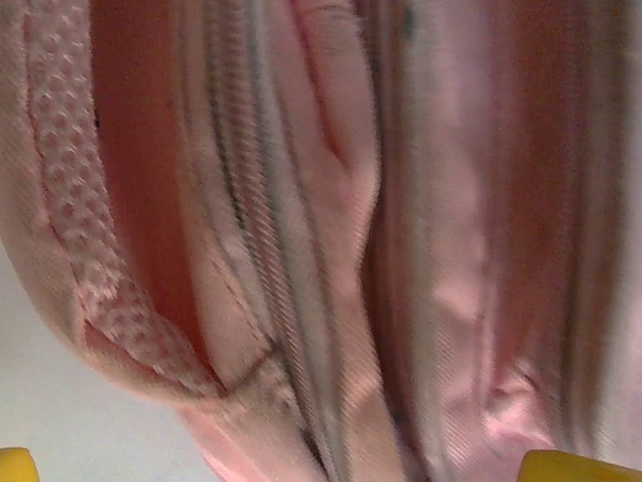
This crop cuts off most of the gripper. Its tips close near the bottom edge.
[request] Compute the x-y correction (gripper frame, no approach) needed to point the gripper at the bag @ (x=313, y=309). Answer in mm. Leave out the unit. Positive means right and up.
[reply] (7, 29)
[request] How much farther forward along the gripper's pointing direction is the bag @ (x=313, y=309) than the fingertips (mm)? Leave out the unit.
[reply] 12
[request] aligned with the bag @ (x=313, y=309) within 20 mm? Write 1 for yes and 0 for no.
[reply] 0
